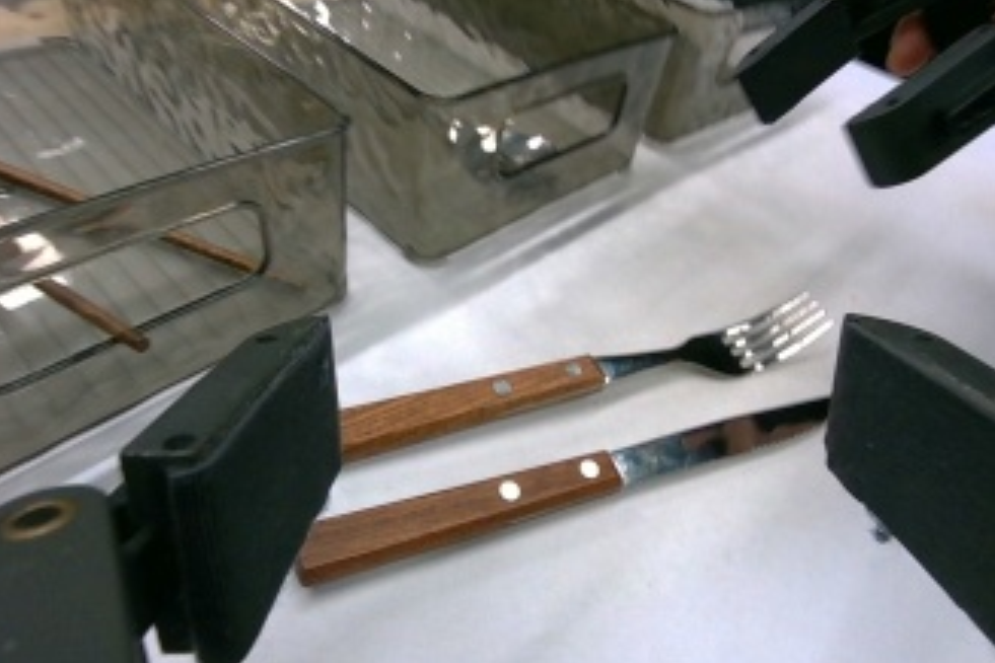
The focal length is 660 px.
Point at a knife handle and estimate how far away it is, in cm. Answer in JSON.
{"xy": [387, 533], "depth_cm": 18.2}
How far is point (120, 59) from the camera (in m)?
0.318
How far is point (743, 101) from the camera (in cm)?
42.0
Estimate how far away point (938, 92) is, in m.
0.163
